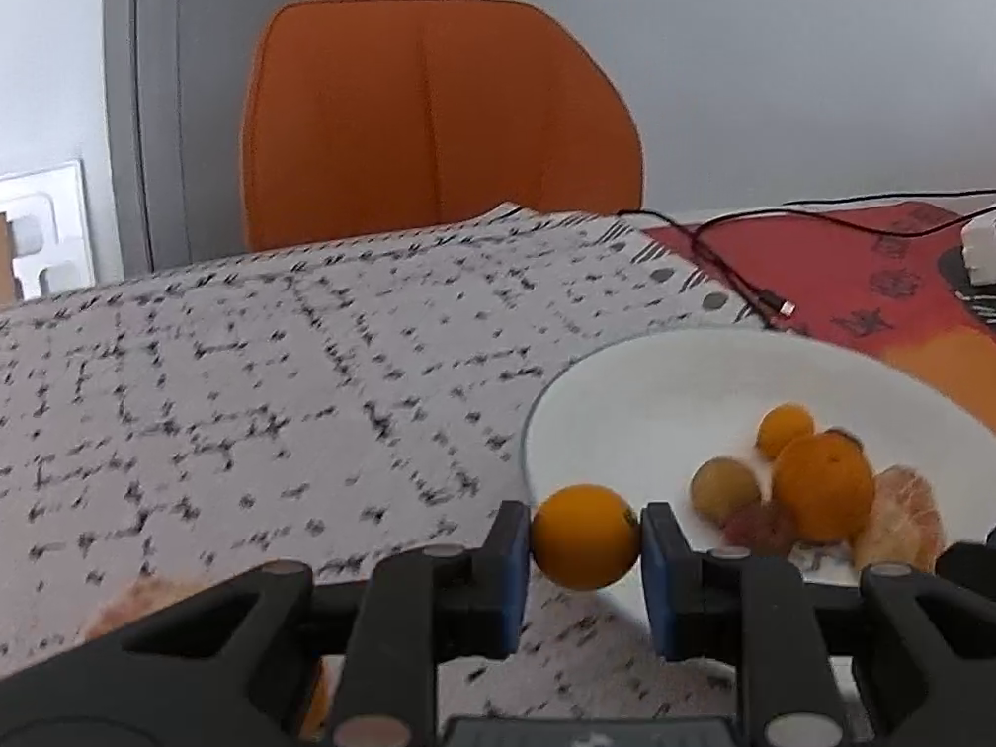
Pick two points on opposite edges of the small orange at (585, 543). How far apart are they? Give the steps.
Physical span ≈ 2.2 cm
Edge pixels: (585, 484), (585, 590)
Span in the image = 590 − 484 = 106 px
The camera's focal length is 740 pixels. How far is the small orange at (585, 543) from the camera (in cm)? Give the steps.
Distance = focal length × physical span / span in the image = 740 × 2.2 / 106 = 15.4 cm
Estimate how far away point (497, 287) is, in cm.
43.6
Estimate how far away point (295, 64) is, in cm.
62.5
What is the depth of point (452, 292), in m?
0.422
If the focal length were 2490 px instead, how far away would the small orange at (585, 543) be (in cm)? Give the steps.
Distance = focal length × physical span / span in the image = 2490 × 2.2 / 106 = 51.7 cm
